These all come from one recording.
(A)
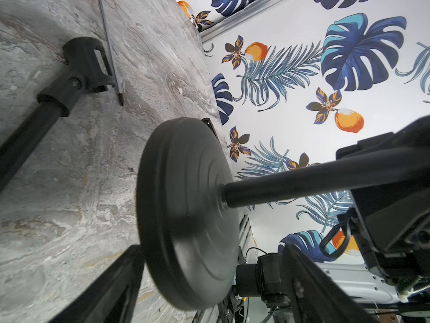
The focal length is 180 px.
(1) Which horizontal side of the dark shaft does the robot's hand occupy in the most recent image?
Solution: left
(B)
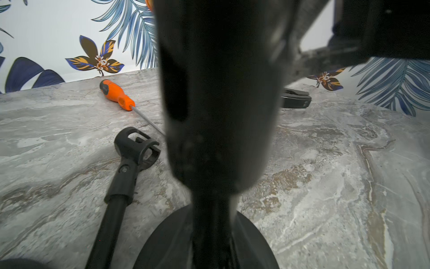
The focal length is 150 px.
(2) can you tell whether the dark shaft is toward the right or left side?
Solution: left
